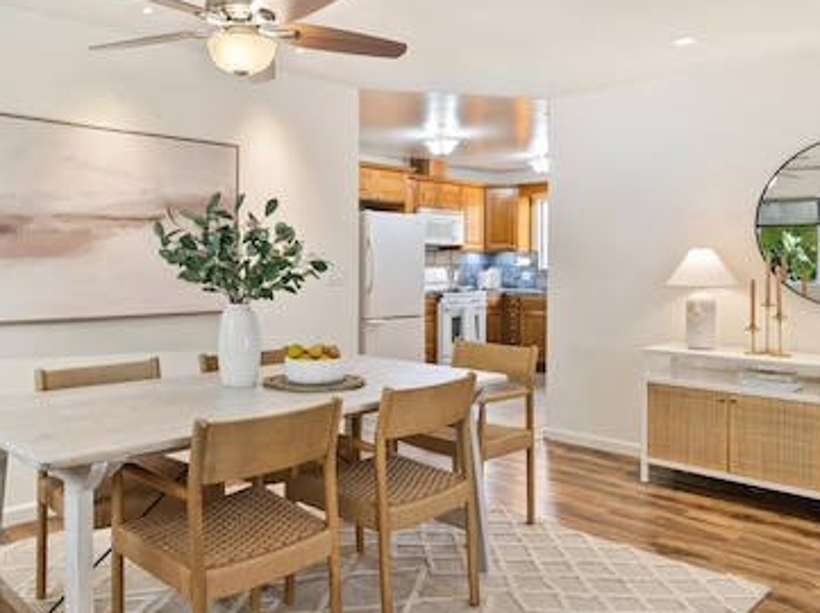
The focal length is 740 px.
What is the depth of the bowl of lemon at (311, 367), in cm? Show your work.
Endpoints: (284, 364), (343, 364)
True size ≈ 21.4 cm
Size in pixels = 343 − 284 = 59 px
Distance from the camera = focal length × true size / size in pixels = 740 × 21.4 / 59 = 268.4 cm
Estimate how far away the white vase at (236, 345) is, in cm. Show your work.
Endpoints: (238, 303), (238, 388)
True size ≈ 30.7 cm
Size in pixels = 388 − 303 = 85 px
Distance from the camera = focal length × true size / size in pixels = 740 × 30.7 / 85 = 267.3 cm
